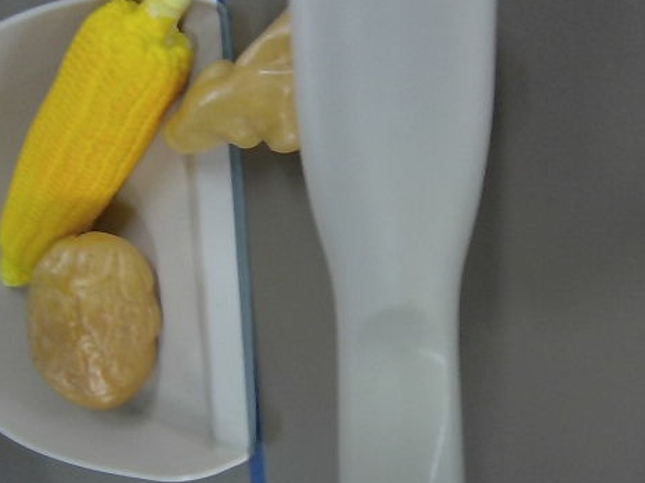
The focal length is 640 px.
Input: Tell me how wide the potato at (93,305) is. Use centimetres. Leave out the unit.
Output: 6.5
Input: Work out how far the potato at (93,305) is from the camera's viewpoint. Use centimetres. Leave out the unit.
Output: 31.5
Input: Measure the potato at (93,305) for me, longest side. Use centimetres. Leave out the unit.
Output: 9.2
